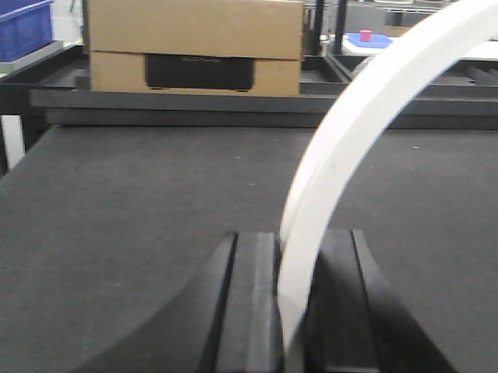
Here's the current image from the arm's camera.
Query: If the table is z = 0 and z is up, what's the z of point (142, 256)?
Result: about 0.0 cm
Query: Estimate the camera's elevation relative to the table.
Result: about 38.3 cm
